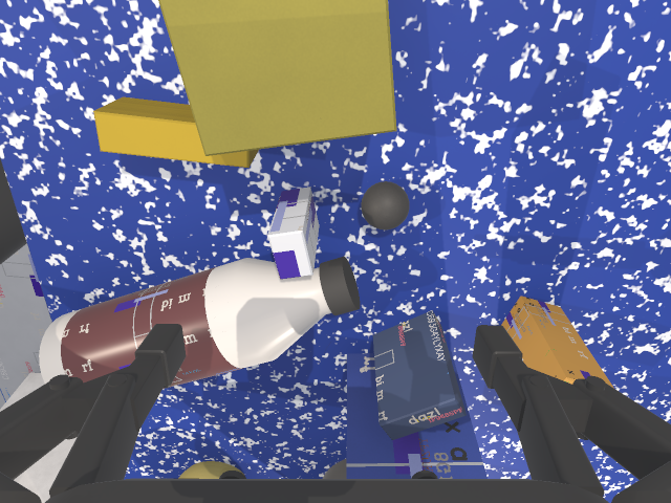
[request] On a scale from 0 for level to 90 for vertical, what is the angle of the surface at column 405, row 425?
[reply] 0°
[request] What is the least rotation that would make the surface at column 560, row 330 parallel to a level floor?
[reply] 90°
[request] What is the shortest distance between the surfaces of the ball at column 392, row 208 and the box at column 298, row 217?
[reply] 26 mm
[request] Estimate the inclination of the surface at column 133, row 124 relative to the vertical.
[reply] 90°
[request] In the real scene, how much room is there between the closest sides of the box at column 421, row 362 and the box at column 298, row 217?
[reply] 89 mm
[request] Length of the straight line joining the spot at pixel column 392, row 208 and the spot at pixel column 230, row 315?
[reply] 98 mm
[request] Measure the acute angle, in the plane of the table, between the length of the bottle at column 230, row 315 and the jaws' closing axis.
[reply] 21°
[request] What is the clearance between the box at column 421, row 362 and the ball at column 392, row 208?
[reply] 74 mm
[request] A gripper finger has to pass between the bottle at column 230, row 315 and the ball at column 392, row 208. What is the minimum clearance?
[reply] 22 mm
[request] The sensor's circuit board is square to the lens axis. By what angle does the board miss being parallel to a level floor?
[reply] 31°
